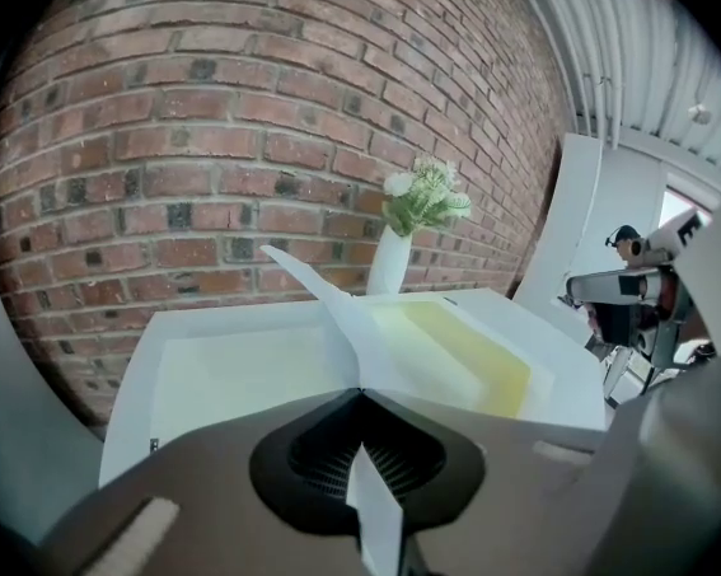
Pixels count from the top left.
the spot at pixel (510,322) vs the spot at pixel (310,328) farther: The spot at pixel (510,322)
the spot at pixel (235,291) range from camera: 0.327m
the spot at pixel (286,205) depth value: 0.311m
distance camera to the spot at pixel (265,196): 0.287m
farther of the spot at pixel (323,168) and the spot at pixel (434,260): The spot at pixel (434,260)
